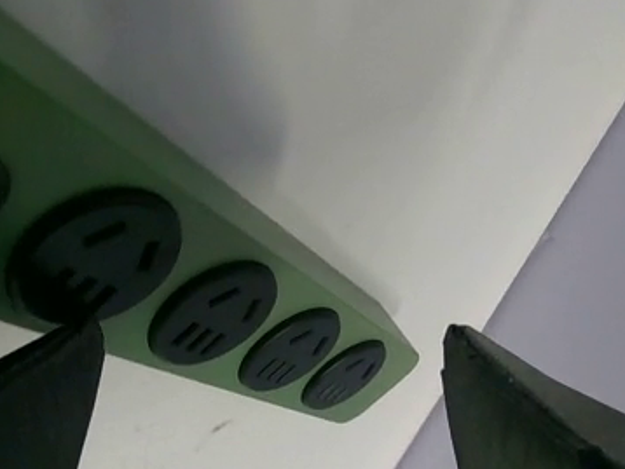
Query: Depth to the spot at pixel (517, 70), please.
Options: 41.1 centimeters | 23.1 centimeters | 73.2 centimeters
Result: 23.1 centimeters
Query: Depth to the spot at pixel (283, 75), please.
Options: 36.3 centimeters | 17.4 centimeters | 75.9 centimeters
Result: 17.4 centimeters
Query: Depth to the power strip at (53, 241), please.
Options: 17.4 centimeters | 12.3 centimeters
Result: 12.3 centimeters
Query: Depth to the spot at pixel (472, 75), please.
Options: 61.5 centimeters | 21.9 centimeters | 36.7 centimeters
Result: 21.9 centimeters
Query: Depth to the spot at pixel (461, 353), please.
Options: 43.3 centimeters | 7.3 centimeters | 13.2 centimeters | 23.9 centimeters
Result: 13.2 centimeters
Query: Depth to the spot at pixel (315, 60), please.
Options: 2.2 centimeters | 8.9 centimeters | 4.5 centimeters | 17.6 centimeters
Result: 17.6 centimeters
